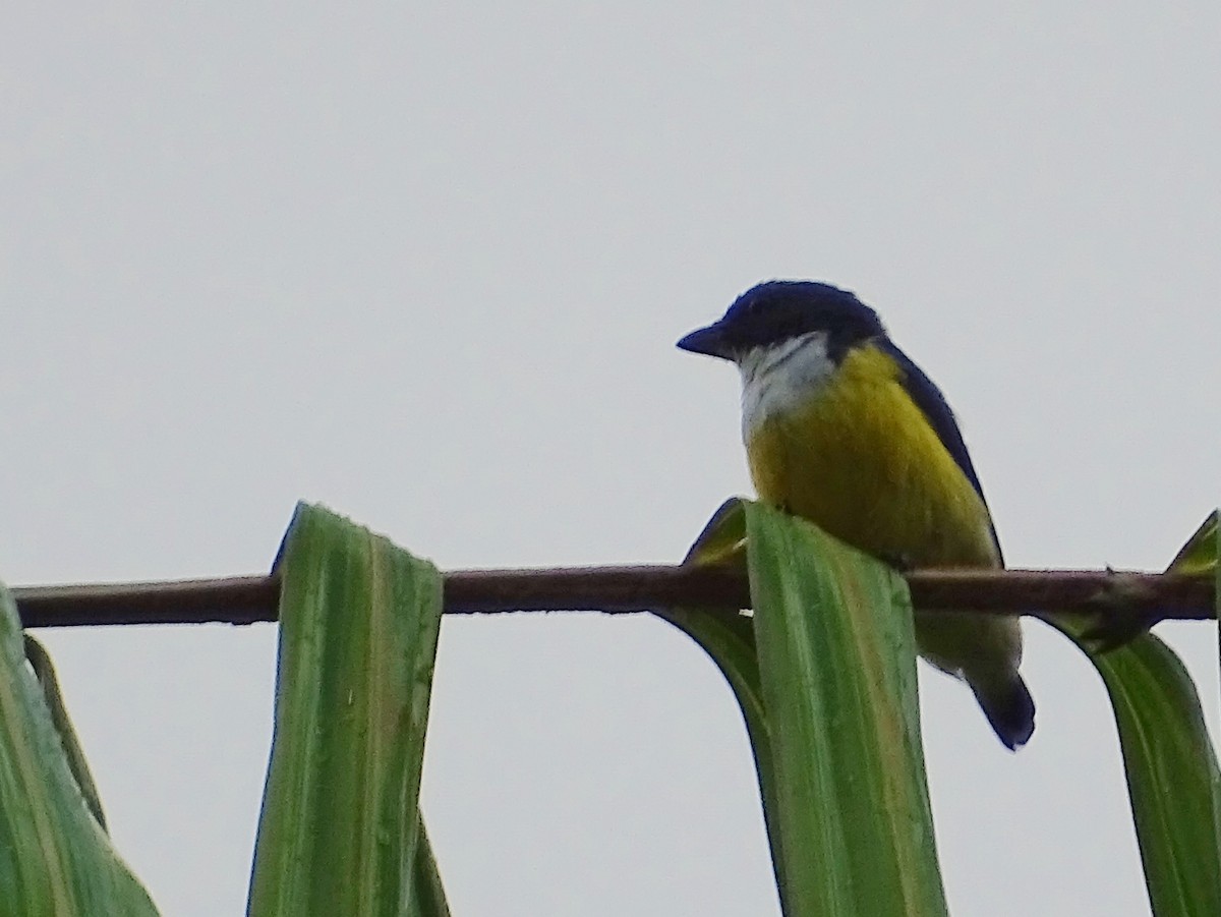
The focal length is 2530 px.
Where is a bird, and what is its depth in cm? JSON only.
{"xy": [868, 463], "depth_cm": 37.7}
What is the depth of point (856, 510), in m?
0.375
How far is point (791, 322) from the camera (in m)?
0.429
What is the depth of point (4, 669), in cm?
22.4
